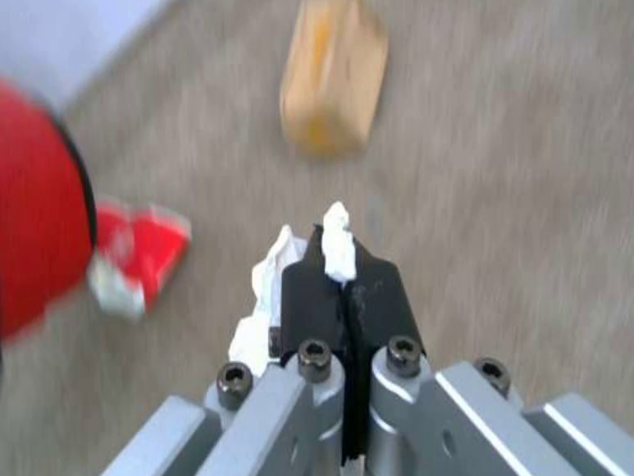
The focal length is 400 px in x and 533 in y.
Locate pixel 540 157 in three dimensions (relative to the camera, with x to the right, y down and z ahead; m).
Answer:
(0.275, -0.074, 0.512)

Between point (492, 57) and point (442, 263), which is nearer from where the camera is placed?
point (442, 263)

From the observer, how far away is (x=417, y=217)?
51.0 cm

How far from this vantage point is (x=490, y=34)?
1.953 ft

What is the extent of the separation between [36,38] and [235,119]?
296mm

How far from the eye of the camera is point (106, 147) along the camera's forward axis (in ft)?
2.12

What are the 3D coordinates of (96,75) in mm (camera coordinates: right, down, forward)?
(-363, -200, 647)

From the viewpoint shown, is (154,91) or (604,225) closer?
(604,225)

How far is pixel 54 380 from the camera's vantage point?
51.0 centimetres

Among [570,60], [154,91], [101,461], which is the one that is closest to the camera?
[101,461]

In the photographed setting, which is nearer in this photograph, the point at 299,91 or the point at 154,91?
the point at 299,91

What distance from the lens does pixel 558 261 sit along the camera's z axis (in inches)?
18.17

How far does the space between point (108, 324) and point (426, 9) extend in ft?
1.91

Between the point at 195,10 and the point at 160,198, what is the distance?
293mm

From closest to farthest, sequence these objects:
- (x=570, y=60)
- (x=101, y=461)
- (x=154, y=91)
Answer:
1. (x=101, y=461)
2. (x=570, y=60)
3. (x=154, y=91)

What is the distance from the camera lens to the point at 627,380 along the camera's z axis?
408 millimetres

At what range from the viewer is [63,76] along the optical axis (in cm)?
61.0

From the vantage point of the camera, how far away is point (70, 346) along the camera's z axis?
52.3 cm

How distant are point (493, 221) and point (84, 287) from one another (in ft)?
1.79

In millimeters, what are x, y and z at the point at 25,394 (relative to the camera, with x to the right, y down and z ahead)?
(-390, 157, 511)

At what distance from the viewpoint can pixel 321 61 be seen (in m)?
0.52

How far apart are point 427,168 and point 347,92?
0.13 meters

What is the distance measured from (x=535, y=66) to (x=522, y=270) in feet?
0.76
